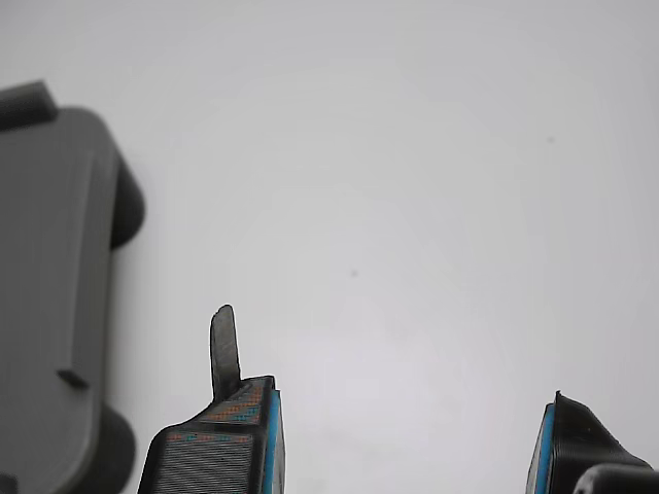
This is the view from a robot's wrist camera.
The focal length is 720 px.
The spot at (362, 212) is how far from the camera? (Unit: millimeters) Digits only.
328

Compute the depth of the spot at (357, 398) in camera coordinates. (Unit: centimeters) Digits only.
29.1

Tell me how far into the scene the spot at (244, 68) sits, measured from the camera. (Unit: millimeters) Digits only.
371

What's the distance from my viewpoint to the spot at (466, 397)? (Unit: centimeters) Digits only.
28.8

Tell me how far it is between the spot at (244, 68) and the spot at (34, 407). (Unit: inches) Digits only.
8.5

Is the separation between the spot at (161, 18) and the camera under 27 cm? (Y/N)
N

